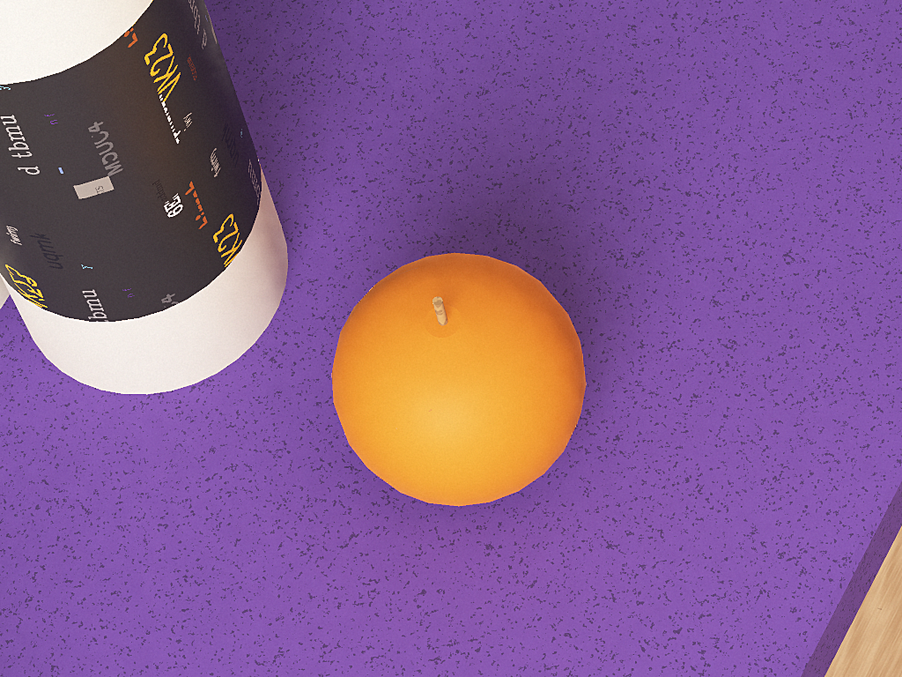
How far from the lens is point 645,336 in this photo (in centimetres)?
81.7

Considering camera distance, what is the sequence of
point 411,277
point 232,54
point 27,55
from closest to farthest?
1. point 27,55
2. point 411,277
3. point 232,54

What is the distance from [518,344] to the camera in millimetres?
757

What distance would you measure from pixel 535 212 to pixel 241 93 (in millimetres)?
97

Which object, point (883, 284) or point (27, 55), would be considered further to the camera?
point (883, 284)

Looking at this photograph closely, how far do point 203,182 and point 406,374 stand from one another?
0.071 m

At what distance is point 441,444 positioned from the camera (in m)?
0.756

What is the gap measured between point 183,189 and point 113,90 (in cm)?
5.2

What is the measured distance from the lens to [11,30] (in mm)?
682

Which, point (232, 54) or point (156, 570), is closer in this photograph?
point (156, 570)

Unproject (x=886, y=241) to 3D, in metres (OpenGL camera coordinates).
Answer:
(0.118, 0.026, -0.822)

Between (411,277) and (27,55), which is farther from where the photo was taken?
(411,277)

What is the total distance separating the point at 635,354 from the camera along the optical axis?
815 millimetres

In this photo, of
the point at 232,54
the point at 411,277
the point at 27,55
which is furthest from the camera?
the point at 232,54

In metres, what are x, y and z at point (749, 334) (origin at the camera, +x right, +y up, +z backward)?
(0.080, 0.001, -0.813)

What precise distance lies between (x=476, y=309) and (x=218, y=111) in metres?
0.082

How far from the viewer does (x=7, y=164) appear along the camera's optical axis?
2.399ft

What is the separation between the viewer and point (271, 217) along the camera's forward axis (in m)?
0.822

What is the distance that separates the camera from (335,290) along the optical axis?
32.97 inches

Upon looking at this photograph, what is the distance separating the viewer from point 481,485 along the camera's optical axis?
0.766 meters

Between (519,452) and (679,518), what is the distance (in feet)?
0.176

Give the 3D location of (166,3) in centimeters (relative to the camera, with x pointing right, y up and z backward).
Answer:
(-6.7, 7.9, -71.3)

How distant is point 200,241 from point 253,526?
3.13 inches
